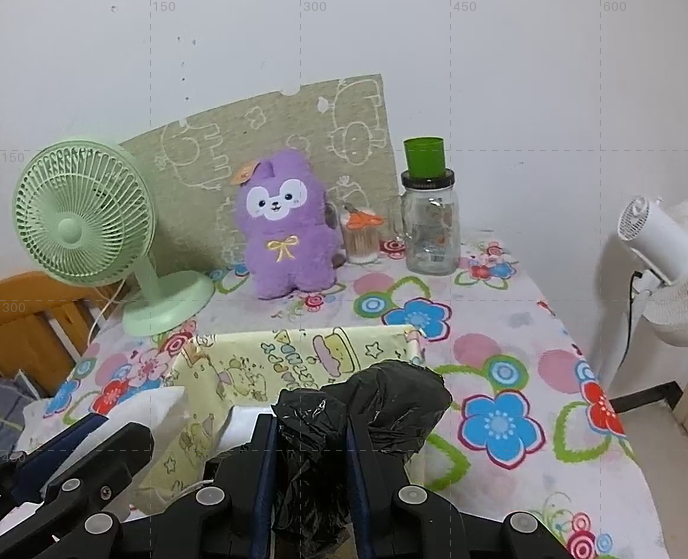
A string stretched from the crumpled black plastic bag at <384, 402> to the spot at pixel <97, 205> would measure 16.1 inches.
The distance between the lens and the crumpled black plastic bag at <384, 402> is 5.2 inches.
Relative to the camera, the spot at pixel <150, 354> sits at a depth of 18.1 inches.
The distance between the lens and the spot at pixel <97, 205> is 14.2 inches.
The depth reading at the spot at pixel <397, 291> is 19.2 inches.
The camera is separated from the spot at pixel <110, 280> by 17.3 inches.
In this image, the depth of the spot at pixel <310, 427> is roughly 4.3 inches.
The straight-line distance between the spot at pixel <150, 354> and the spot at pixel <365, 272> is 13.2 inches.
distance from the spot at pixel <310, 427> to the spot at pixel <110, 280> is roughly 18.1 inches
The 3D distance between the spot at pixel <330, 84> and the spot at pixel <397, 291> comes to 13.0 inches.
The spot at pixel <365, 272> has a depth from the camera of 21.4 inches.
